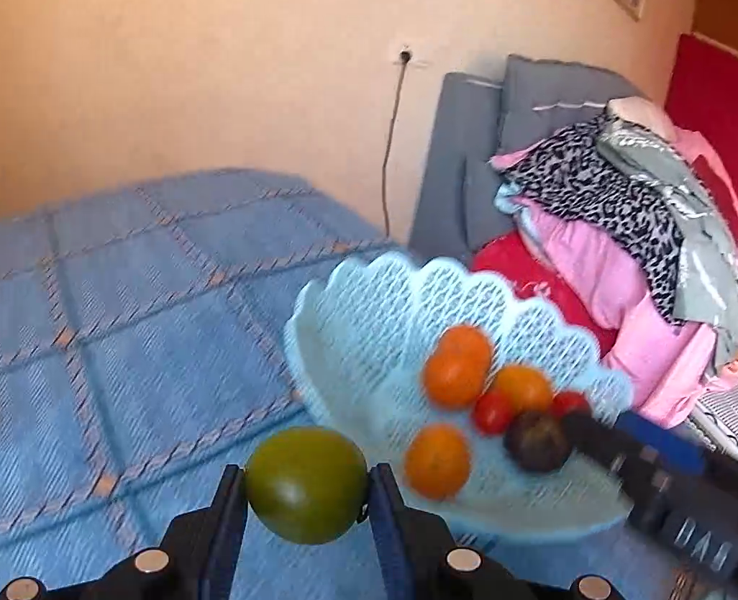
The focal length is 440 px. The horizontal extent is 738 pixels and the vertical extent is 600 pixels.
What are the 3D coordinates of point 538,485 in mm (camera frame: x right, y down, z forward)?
(101, 102, 225)

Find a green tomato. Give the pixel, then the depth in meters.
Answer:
(307, 484), 0.102 meters

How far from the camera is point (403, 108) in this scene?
1.40 meters

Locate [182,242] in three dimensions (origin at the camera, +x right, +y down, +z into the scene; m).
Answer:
(-0.168, -0.057, 0.376)

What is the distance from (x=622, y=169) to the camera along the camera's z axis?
3.991ft

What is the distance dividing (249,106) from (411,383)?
1061 millimetres

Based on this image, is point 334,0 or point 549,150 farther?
point 549,150

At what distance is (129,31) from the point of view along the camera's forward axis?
789 mm

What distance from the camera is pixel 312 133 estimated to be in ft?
4.13

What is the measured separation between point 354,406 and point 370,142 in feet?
4.26

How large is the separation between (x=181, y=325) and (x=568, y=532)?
10.49 inches

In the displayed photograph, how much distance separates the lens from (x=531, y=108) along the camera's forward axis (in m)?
1.38

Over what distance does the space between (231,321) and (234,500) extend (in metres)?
0.22

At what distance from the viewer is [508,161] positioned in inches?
55.91

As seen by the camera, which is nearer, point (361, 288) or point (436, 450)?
point (436, 450)

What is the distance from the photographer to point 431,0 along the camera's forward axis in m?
1.22

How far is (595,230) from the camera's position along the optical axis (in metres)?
1.17

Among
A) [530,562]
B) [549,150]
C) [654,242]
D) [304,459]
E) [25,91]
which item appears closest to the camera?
[304,459]
